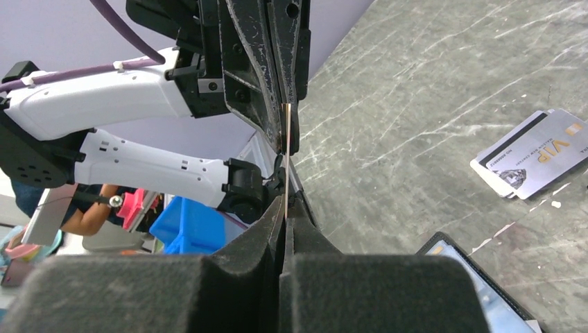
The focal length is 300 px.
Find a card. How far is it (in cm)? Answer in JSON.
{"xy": [548, 150], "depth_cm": 29.1}
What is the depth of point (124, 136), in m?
0.690
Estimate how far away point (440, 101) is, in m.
0.415
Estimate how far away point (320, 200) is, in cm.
52.3
